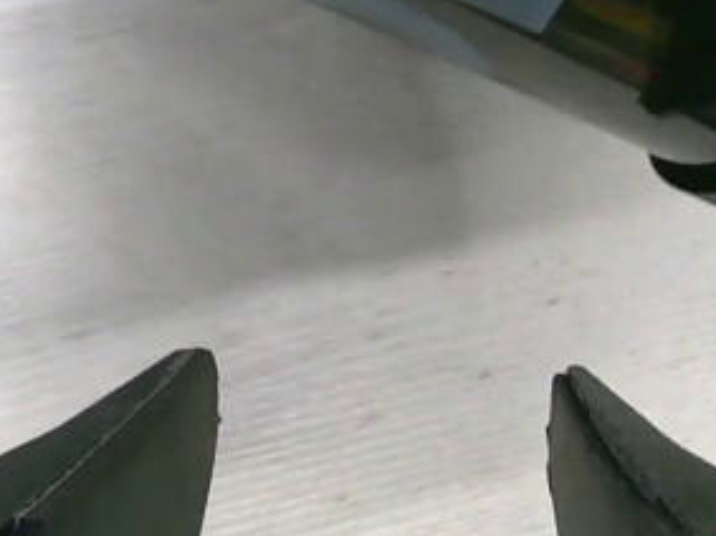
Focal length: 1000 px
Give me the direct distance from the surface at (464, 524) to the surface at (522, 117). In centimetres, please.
9.3 cm
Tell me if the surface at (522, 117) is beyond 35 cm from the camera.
Nope
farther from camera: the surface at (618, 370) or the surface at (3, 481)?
The surface at (618, 370)
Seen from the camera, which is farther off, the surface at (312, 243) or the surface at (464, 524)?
The surface at (464, 524)
